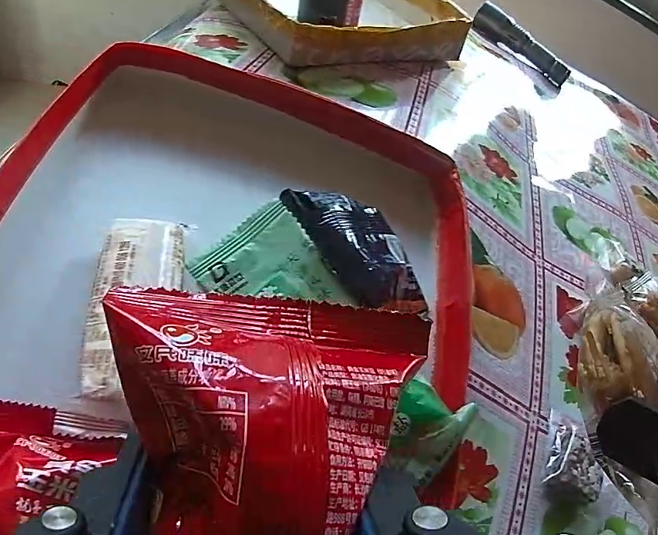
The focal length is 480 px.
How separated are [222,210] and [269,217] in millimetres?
29

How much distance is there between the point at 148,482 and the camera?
8.4 cm

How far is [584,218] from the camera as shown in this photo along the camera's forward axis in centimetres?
37.0

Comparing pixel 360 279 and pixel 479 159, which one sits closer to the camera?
pixel 360 279

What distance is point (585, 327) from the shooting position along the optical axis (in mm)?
283

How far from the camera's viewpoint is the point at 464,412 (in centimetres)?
16.1

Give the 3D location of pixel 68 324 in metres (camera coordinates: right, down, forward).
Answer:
(-0.099, 0.021, 0.161)

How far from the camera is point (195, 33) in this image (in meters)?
0.351

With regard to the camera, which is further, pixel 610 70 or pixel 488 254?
pixel 610 70

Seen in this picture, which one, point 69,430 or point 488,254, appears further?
point 488,254

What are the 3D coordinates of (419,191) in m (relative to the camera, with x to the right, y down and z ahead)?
(0.051, -0.042, 0.261)

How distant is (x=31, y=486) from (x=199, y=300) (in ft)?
0.231

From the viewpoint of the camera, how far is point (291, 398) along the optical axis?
8.7cm

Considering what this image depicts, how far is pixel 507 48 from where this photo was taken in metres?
0.580

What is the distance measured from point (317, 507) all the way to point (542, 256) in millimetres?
289

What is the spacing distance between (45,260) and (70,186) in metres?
0.040

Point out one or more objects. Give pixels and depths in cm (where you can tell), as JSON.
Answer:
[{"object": "black packet", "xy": [359, 246], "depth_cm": 18.3}, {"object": "red snack packet", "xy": [259, 439], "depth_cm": 8.1}, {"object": "pale bar", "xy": [135, 277]}, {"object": "green packet", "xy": [259, 261], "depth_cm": 19.2}, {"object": "red-rimmed tray", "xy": [174, 65], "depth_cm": 22.9}]

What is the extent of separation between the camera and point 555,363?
0.865 ft
